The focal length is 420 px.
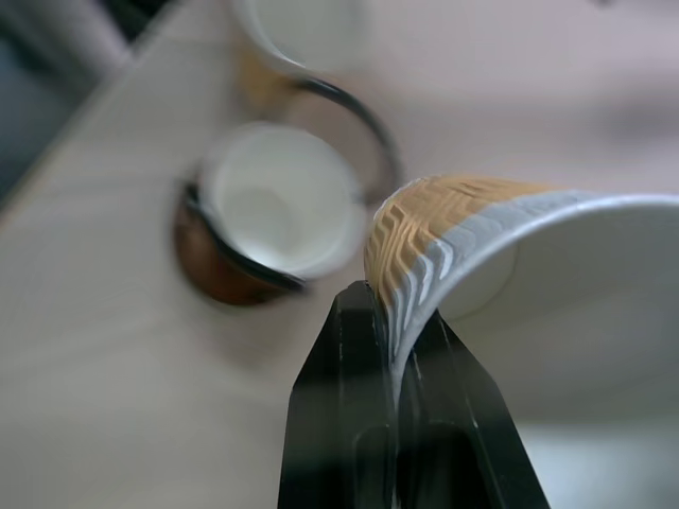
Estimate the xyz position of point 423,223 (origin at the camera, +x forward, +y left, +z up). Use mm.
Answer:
(85, -18, 7)

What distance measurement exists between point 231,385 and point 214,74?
0.684 feet

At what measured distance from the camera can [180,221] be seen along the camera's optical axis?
26.7cm

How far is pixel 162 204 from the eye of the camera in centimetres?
26.6

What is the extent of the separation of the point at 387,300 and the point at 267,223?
214 mm

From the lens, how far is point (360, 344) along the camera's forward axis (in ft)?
0.218

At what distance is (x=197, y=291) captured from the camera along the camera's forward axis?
26.9 cm

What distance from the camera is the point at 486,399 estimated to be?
0.200ft

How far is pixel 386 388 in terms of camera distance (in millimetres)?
60

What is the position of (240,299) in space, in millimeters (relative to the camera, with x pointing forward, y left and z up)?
(276, 62, -28)

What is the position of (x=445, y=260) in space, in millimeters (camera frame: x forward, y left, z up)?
(66, -17, -1)

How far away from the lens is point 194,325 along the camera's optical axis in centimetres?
26.7

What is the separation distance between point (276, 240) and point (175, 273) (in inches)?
2.64

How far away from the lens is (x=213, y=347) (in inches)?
10.60

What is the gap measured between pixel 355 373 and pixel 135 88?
28.1 cm

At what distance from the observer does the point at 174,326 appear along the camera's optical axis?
26.3 centimetres
